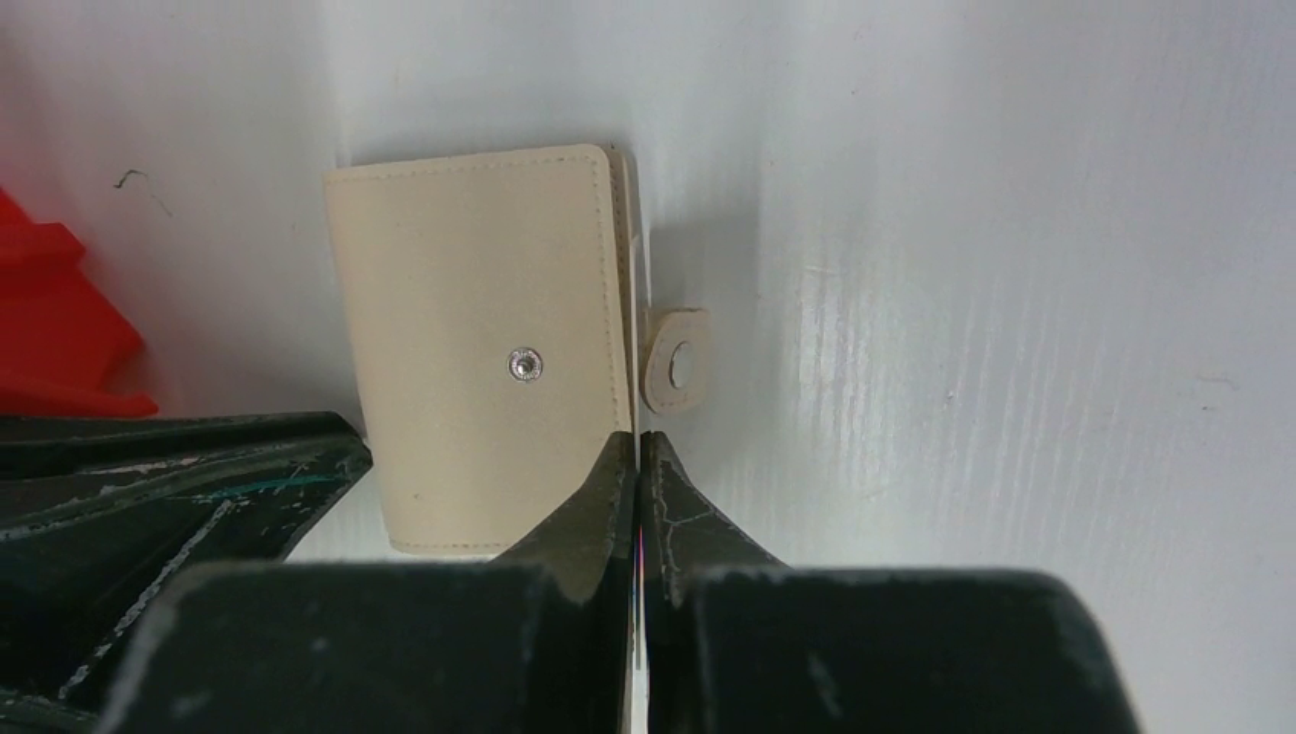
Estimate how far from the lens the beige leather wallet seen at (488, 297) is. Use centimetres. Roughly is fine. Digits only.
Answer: 16
